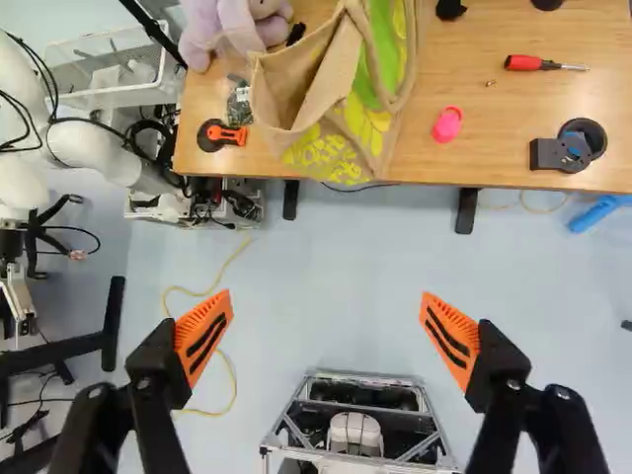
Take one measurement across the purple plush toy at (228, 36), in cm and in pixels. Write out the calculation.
Actual span ≈ 26.2 cm
Opposite edges: (182, 36), (287, 36)
Apparent span = 287 - 182 = 105 px
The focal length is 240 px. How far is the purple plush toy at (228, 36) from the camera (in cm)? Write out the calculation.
Depth = focal length * actual span / apparent span = 240 * 26.2 / 105 = 59.9 cm
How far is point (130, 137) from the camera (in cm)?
84.8
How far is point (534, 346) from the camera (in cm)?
105.1
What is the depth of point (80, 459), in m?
0.076
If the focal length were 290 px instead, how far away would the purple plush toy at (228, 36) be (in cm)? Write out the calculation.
Depth = focal length * actual span / apparent span = 290 * 26.2 / 105 = 72.4 cm
